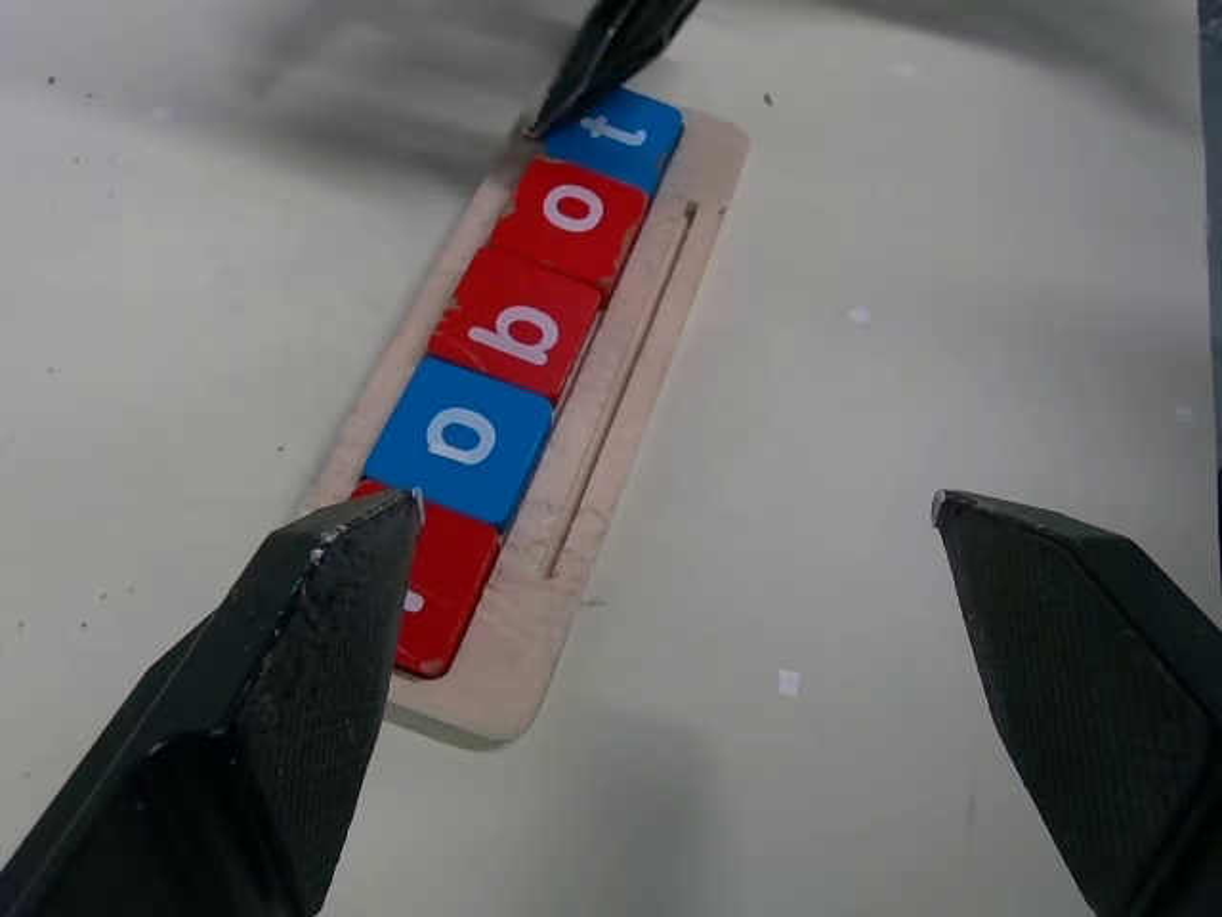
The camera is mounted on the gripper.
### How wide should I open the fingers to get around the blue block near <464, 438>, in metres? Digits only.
0.031

